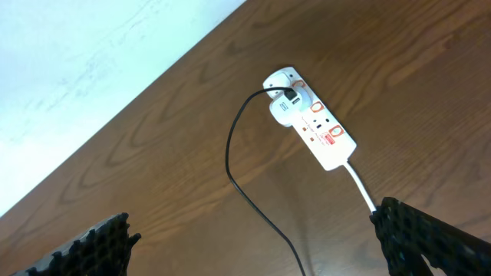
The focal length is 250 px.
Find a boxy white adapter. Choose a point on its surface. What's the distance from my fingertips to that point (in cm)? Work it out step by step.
Where the fingertips would meet: pixel (242, 228), depth ~ 9.5 cm
Boxy white adapter: pixel (299, 110), depth ~ 41.2 cm
Ahead = object depth - fingertip depth = 41.2 - 9.5 = 31.7 cm
Right of the fingertips ~ 9.3 cm
Down from the fingertips ~ -7.8 cm
Straight-line distance = sqrt(ahead**2 + right**2 + down**2) = sqrt(31.7**2 + 9.3**2 + (-7.8)**2) = 33.9 cm
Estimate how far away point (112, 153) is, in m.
0.637
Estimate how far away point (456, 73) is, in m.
0.385
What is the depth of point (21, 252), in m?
0.708
